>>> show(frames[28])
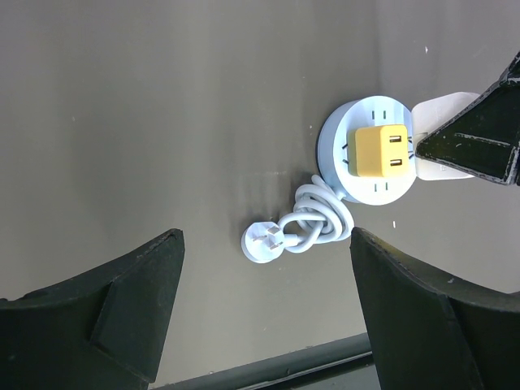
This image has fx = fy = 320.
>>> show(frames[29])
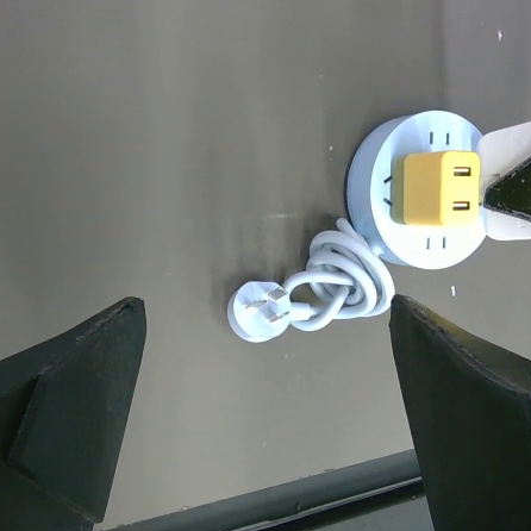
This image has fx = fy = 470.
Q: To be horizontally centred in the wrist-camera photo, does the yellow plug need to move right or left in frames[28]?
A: left
